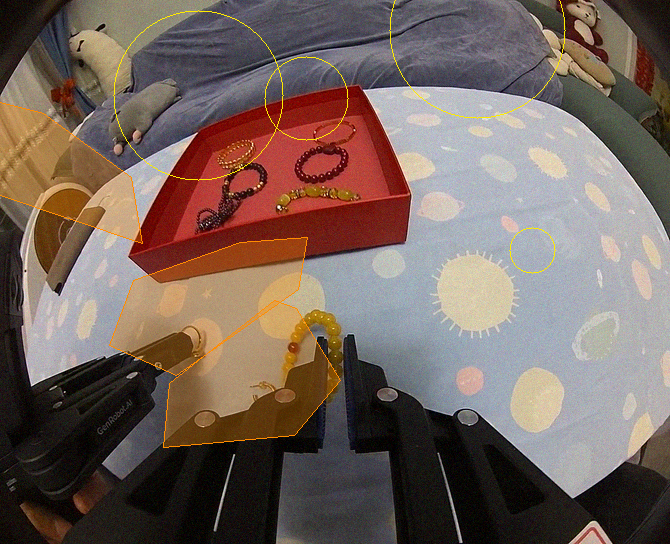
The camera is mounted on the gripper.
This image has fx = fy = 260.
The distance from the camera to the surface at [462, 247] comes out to 0.185 metres.
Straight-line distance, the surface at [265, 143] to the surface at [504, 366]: 0.364 metres.
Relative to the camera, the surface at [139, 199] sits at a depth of 0.335 metres.
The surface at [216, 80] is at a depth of 0.877 metres.
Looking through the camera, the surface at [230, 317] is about 0.190 metres away.
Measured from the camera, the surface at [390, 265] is 0.190 metres away.
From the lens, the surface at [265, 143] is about 0.310 metres away.
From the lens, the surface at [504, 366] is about 0.138 metres away.
